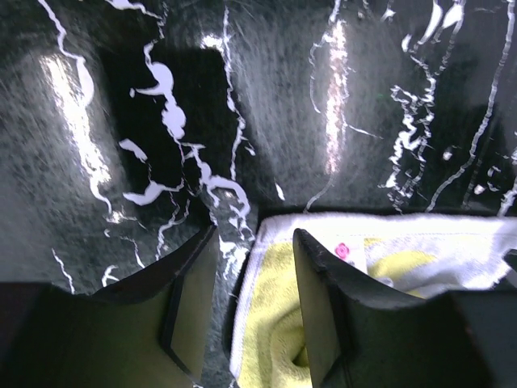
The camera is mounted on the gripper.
Operator: Fingertips: closer than 19cm to the towel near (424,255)? Answer yes or no.
Robot: yes
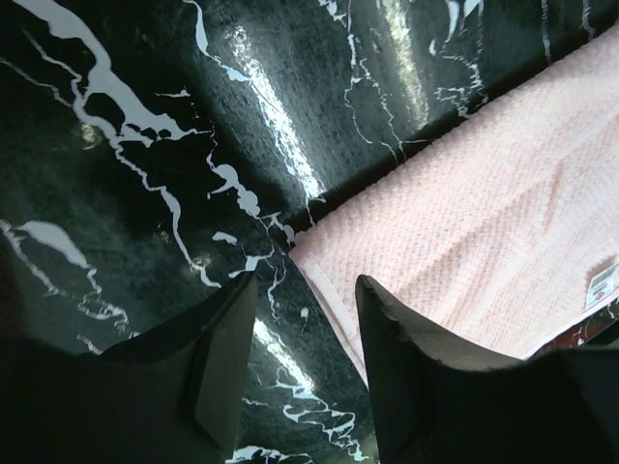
Operator: Fingertips: closer than 24cm to the white barcode tag? Answer yes or no.
Robot: no
